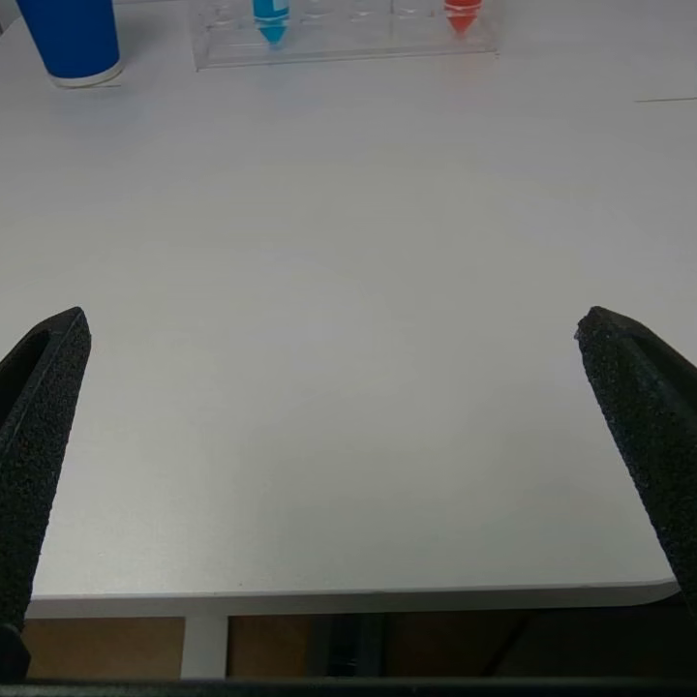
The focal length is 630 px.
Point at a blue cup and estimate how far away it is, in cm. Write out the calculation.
Position in the image: (65, 42)
Endpoints: (37, 45), (117, 34)
Size in the image = √((117 − 37)² + (45 − 34)²) = 81 px
Physical size ≈ 6.0 cm
Distance from the camera = focal length × physical size / size in the image = 630 × 6.0 / 81 = 46.7 cm
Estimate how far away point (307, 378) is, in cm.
26.8
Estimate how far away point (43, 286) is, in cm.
32.4
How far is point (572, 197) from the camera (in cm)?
34.8
